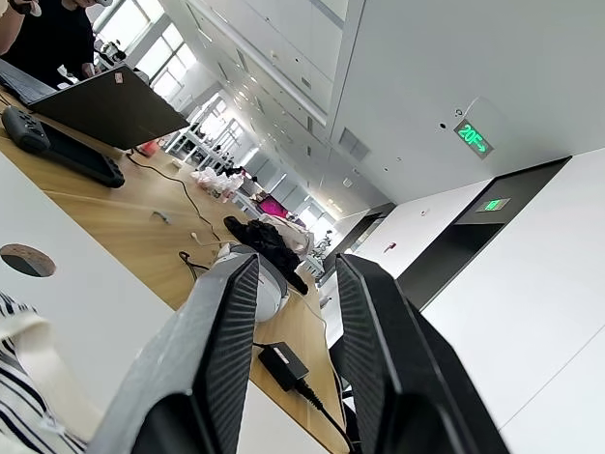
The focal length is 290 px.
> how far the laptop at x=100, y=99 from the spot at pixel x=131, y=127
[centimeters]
15.4 centimeters
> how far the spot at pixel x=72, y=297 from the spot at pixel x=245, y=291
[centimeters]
32.2 centimeters
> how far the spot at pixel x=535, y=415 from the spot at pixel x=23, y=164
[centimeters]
168.0 centimeters
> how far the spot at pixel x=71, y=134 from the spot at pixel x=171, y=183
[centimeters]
39.3 centimeters
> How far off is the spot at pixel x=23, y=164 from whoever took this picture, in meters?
0.453 meters
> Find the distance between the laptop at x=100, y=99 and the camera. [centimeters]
69.6 centimeters
